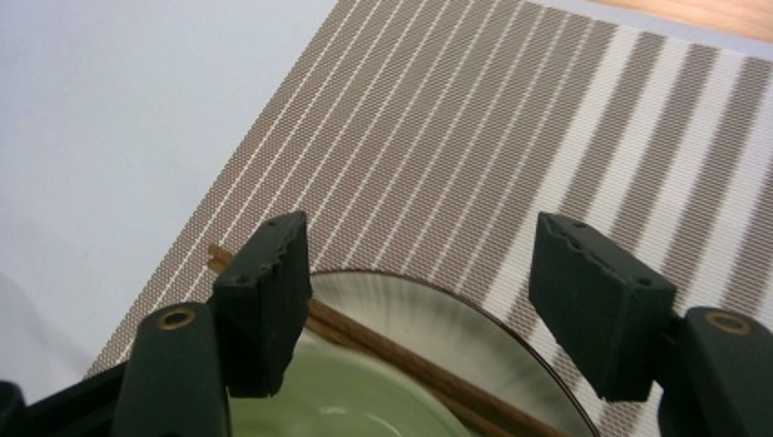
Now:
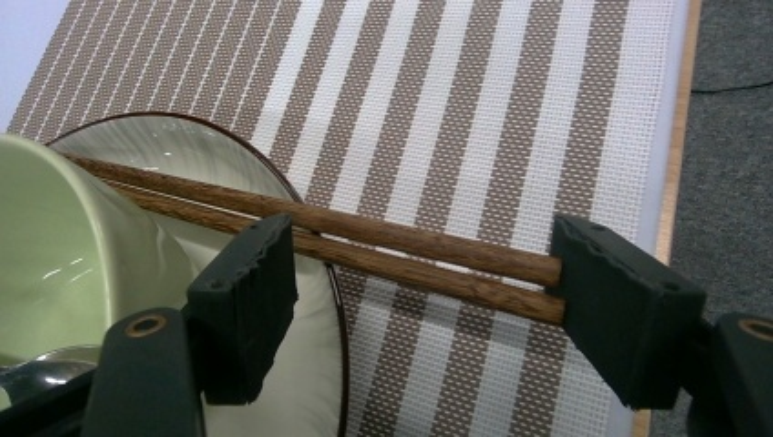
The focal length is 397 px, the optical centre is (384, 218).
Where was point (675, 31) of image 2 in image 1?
out of view
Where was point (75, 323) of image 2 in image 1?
out of view
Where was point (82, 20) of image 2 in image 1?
[299, 102]
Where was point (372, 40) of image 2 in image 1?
[627, 235]
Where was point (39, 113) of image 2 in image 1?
[242, 190]
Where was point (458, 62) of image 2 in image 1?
[723, 291]
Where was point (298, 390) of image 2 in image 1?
out of view
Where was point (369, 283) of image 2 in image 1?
out of view
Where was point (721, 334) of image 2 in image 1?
on the gripper
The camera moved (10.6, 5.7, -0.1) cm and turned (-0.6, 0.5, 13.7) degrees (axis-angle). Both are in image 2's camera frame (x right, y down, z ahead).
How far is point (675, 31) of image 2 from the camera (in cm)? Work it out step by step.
Match in image 1: out of view, so can't triangulate
Depth by eye ≈ 14.1 cm
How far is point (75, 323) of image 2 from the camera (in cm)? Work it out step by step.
Match in image 1: out of view, so can't triangulate
Depth by eye ≈ 14.9 cm
